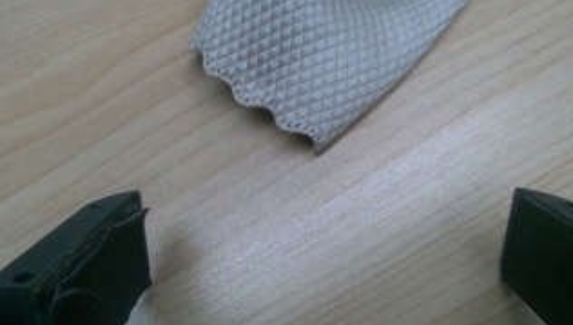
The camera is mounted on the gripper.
1. How far away does the spot at column 180, row 251 sit from the point where this was shot?
roughly 10.1 cm
2. Measure the straight-line distance from the cloth at column 334, row 48 to the spot at column 479, row 131.
roughly 4.7 cm
3. Give me the range from the camera to the cloth at column 334, row 48.
roughly 11.3 cm
4. As seen in the photo, which lies farther from the camera: the spot at column 508, row 33 or the spot at column 222, row 242?
the spot at column 508, row 33
5. Could you estimate how far the spot at column 550, row 31 is from the camera?
roughly 12.3 cm
6. From this vantage point, how far off is the spot at column 341, row 166?
roughly 10.8 cm
